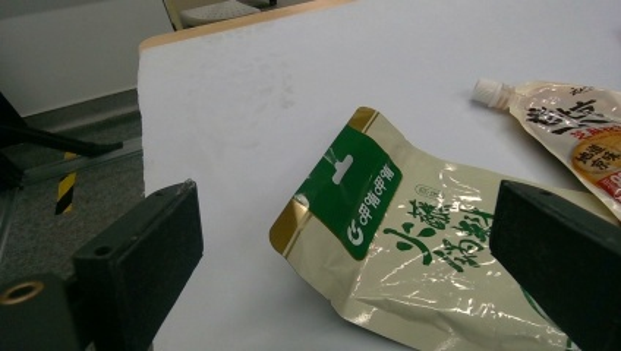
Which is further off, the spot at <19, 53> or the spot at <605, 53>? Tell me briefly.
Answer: The spot at <19, 53>.
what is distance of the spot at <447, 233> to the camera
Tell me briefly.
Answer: I'd estimate 0.178 m.
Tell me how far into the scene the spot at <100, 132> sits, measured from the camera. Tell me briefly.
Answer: Roughly 1.284 m.
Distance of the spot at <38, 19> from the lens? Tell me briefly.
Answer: The camera is 1.048 m from the spot at <38, 19>.
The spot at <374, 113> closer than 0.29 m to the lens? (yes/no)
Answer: yes
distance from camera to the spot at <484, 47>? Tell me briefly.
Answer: It's 0.319 m away.
